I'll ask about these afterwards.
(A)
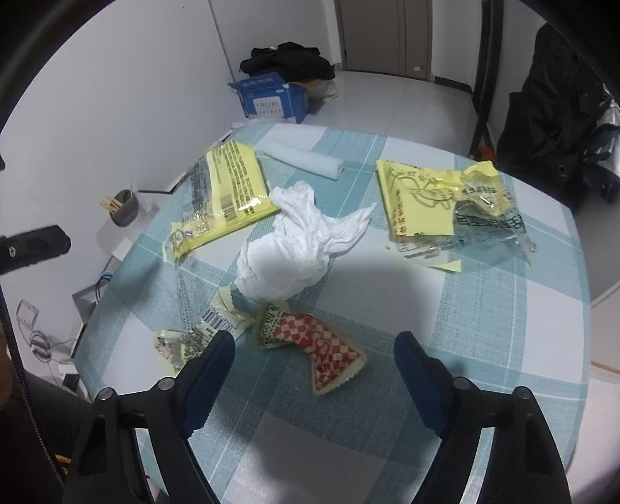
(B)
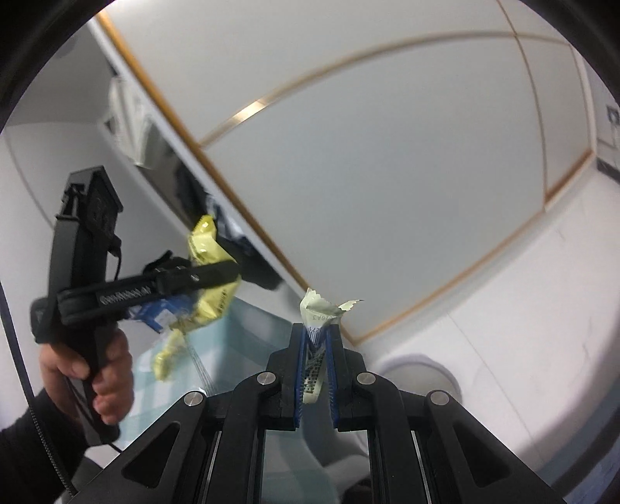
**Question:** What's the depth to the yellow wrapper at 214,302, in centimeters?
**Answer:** 17.9 centimeters

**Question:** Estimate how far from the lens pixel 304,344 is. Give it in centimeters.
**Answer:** 10.6 centimeters

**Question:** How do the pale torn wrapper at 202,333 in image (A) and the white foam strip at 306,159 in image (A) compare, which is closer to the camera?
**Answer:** the pale torn wrapper

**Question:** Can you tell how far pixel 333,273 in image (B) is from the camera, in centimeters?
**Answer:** 44.9 centimeters

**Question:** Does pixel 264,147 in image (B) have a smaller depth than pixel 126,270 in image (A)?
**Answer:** no

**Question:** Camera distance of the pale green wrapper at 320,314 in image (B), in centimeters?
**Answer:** 12.6 centimeters

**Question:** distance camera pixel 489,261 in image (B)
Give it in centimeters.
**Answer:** 54.3 centimeters

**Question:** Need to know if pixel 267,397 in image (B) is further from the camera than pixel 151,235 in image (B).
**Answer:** no

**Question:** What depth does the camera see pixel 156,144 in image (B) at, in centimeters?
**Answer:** 37.6 centimeters

